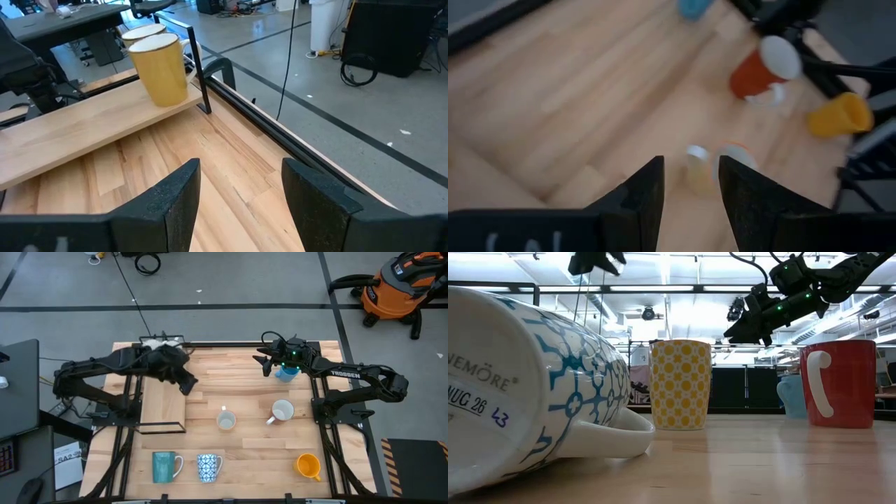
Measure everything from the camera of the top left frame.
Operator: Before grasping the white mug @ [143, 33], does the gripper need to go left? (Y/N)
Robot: Y
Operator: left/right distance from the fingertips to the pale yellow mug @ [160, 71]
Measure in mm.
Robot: About 121 mm left.
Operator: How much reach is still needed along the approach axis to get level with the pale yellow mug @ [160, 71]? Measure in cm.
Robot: That'd be 31.6 cm.
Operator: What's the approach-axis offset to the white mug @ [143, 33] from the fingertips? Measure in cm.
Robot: Roughly 39.5 cm ahead of the tips.
